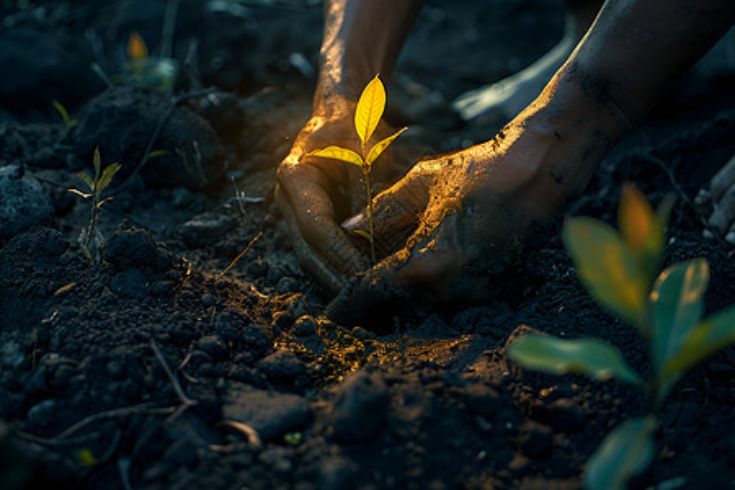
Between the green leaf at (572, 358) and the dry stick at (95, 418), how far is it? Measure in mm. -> 236 mm
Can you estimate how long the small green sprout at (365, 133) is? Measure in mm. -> Estimated 112 mm.
